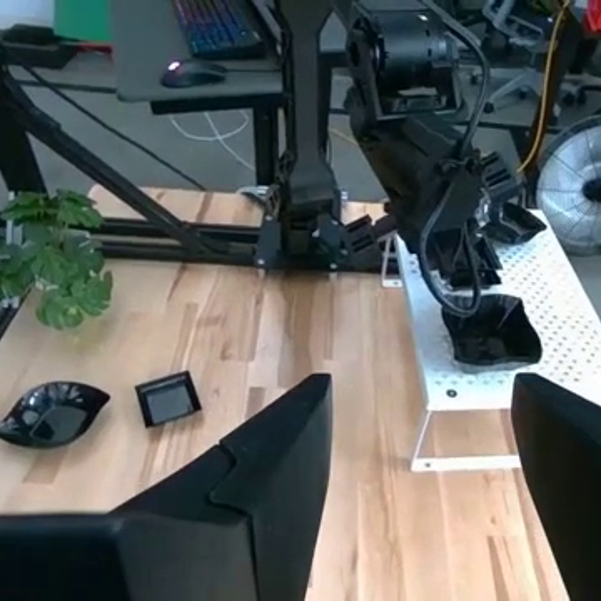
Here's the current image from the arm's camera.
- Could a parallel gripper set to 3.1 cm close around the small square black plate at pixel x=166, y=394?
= No.
